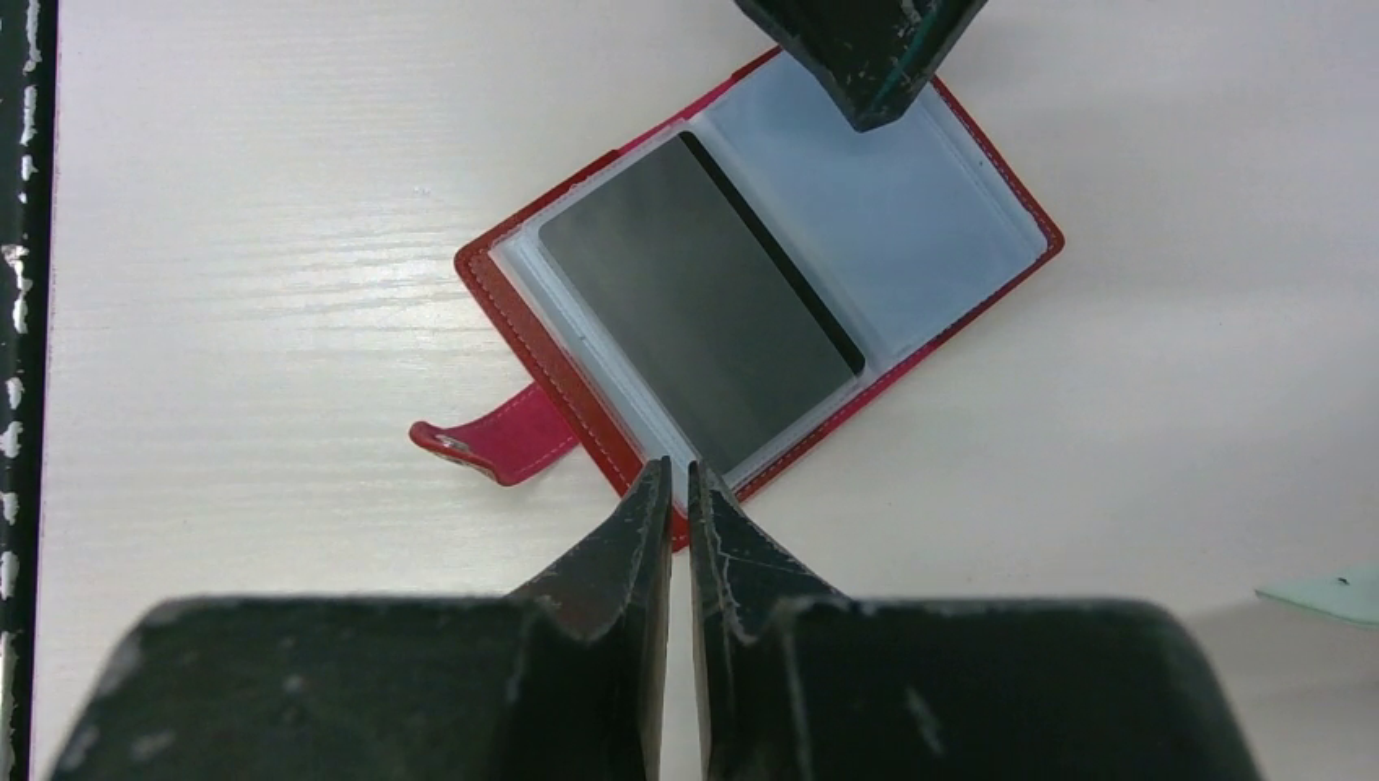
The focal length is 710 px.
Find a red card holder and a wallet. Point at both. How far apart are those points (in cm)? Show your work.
Red card holder: at (558, 415), depth ≈ 19.7 cm
Wallet: at (721, 288), depth ≈ 20.2 cm
Difference across the image ≈ 5.8 cm
Depth difference = 20.2 − 19.7 = 0.5 cm
Distance = √(difference across the image² + depth difference²) = √(5.8² + 0.5²) = 5.8 cm
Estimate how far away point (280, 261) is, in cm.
19.6
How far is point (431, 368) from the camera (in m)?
0.196
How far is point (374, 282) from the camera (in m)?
0.198
